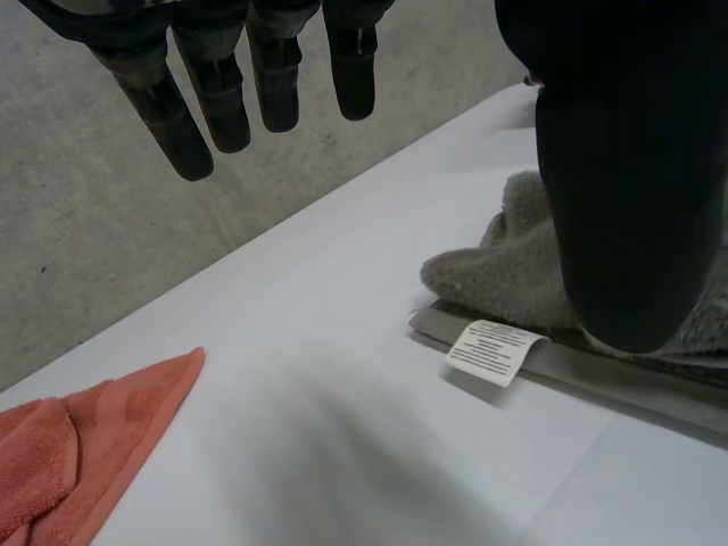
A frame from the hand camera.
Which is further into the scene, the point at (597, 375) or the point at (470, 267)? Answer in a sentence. Comparing the point at (597, 375) with the point at (470, 267), the object at greater depth is the point at (470, 267).
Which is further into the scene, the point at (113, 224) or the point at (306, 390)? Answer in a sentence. Comparing the point at (113, 224) with the point at (306, 390), the object at greater depth is the point at (113, 224).
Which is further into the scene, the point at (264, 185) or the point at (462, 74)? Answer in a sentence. Comparing the point at (264, 185) with the point at (462, 74), the object at greater depth is the point at (462, 74).
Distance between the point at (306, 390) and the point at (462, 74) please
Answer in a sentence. The segment joining the point at (306, 390) and the point at (462, 74) has a length of 72.6 cm.
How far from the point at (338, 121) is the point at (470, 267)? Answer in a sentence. In the real scene, the point at (470, 267) and the point at (338, 121) are separated by 49.1 cm, point to point.
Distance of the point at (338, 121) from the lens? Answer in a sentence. The point at (338, 121) lies at roughly 70.0 cm from the camera.
